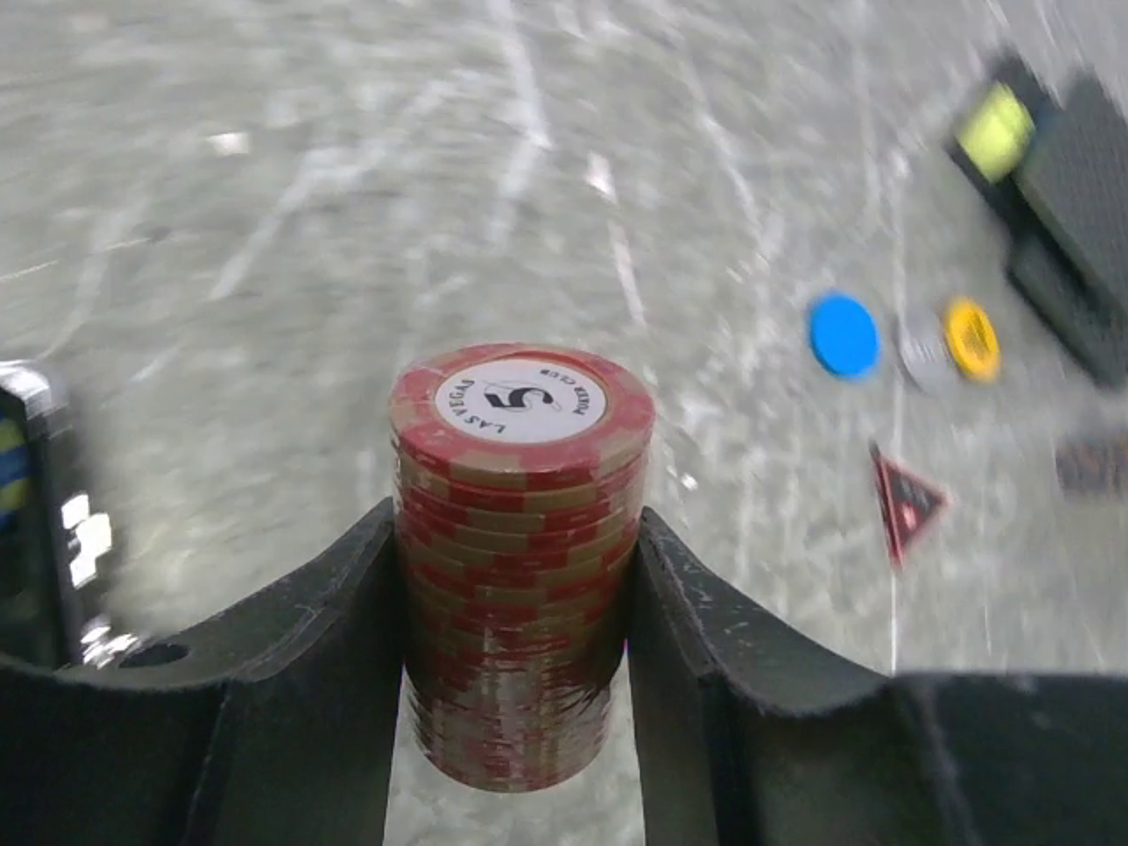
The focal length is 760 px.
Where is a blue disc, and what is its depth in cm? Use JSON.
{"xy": [841, 325], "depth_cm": 44.1}
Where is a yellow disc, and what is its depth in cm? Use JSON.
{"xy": [966, 321], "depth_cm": 48.3}
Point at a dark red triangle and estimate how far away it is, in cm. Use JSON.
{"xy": [913, 501], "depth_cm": 44.0}
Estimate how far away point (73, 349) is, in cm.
28.0
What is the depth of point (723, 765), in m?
0.066
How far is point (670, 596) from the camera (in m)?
0.098
